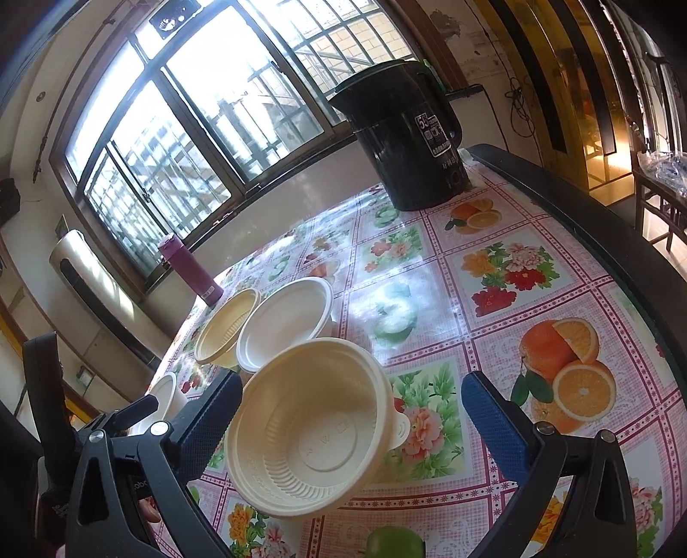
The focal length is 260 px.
viewer distance to the cream ribbed bowl at <314, 425> (cm): 21
the yellow ribbed bowl at <226, 329> camera depth (cm): 42
depth reading for the wide white bowl at <286, 326> (cm): 33
the black kettle at <404, 142> camera depth (cm): 34
